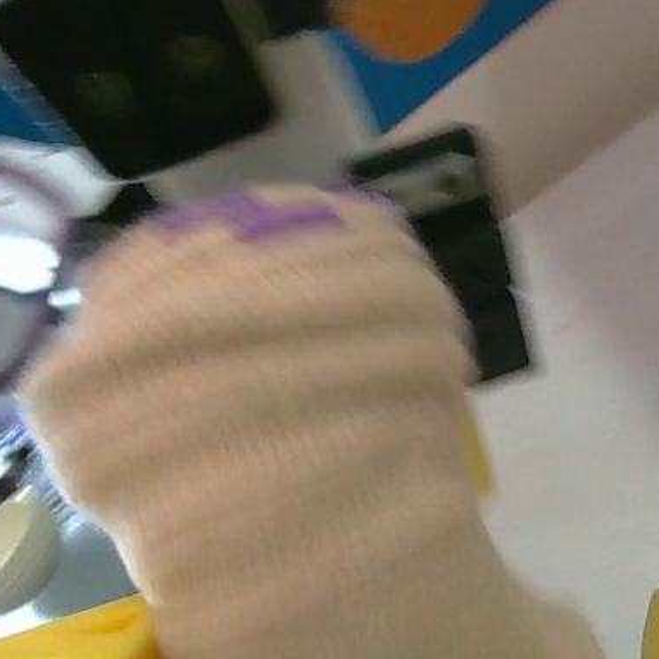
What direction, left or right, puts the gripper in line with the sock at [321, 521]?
Left
